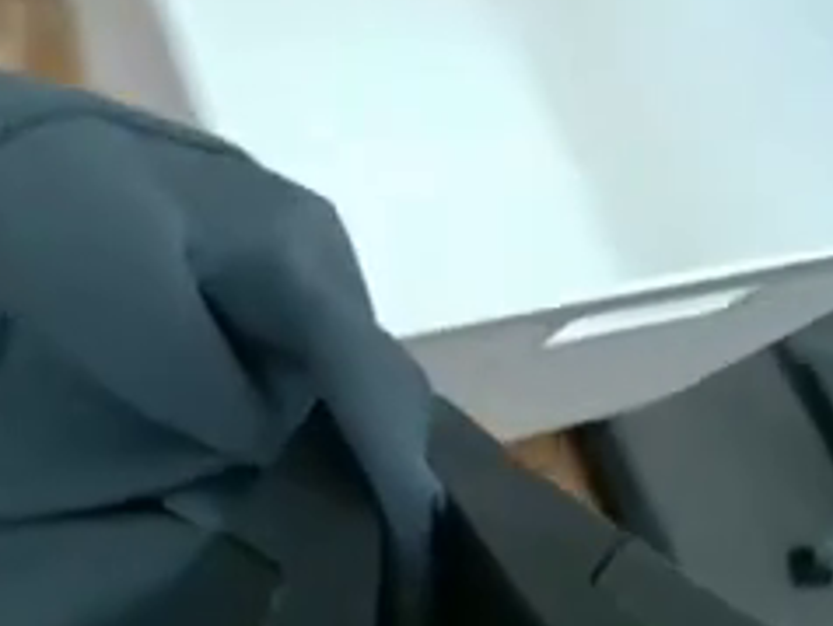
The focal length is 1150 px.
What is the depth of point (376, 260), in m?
0.586
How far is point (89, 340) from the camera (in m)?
0.102
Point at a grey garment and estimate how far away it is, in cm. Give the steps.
Position in the image: (134, 333)
Edges: (118, 507), (147, 117)
Span in pixels = √((147 − 118)² + (507 − 117)²) = 391 px
Physical span ≈ 3.6 cm
Depth = focal length × physical span / span in pixels = 1150 × 3.6 / 391 = 10.6 cm
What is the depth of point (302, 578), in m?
0.069
